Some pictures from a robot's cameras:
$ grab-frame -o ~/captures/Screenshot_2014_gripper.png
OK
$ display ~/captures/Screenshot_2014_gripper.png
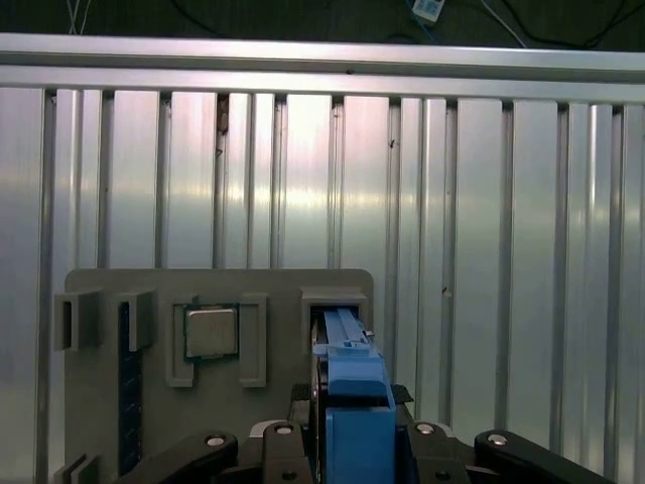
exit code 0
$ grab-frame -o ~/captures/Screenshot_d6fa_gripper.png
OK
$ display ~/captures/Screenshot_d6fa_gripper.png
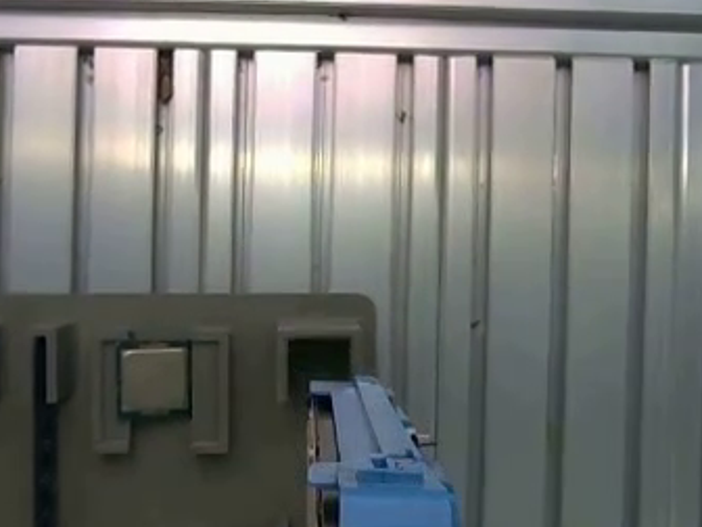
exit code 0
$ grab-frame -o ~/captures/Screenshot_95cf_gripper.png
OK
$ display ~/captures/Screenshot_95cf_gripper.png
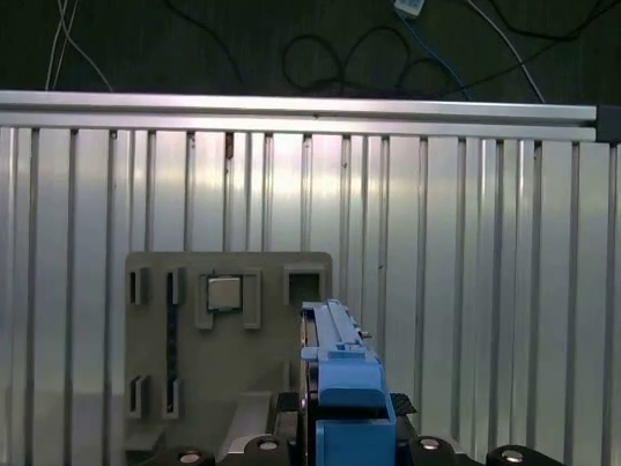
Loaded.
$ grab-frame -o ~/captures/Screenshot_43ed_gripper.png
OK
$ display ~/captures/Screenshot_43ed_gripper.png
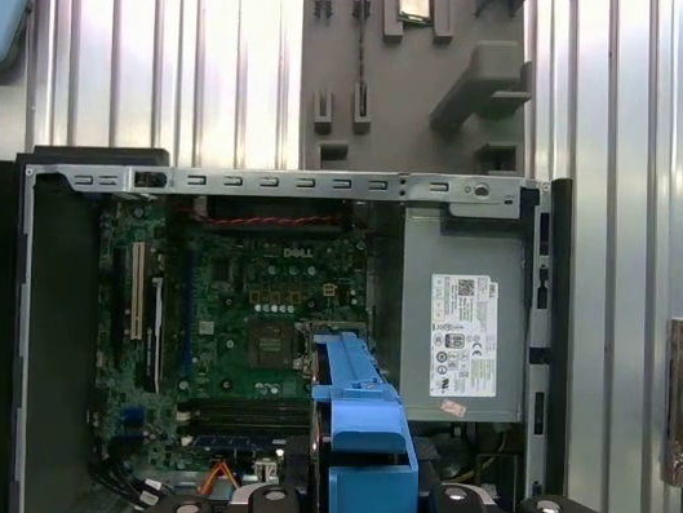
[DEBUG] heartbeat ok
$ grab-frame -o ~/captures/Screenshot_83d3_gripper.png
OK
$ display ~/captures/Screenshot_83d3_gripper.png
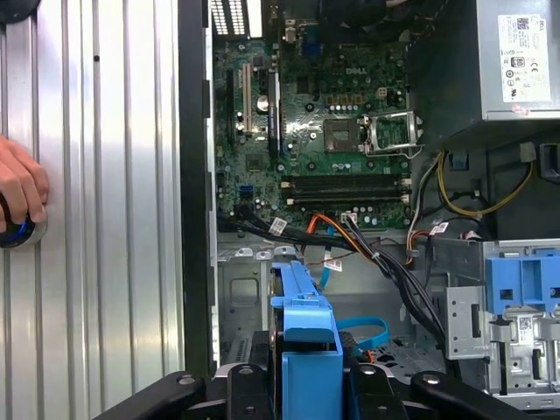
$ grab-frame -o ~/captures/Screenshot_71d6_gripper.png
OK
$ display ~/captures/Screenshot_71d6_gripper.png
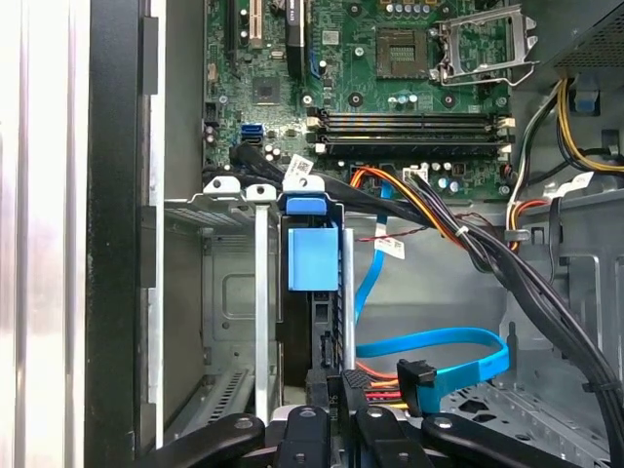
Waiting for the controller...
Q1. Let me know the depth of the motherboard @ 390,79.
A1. 12.2 inches

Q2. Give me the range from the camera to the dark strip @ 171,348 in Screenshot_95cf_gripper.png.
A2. 17.7 inches

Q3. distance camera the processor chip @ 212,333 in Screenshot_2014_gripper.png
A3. 10.2 inches

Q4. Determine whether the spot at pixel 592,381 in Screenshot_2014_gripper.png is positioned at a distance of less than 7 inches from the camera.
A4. nope

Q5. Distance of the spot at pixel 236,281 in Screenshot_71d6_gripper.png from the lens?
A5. 12.4 inches

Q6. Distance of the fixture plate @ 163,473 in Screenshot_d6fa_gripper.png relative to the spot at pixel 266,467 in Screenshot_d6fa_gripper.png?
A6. 2.0 inches

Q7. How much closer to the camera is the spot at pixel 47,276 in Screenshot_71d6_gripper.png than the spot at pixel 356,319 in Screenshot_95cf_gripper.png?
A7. 5.9 inches

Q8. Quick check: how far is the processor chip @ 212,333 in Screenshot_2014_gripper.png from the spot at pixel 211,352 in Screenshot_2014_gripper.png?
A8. 0.5 inches

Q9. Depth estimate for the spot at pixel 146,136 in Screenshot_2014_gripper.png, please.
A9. 10.8 inches

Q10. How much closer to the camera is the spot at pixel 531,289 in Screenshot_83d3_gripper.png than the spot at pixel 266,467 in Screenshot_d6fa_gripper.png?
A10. 4.5 inches

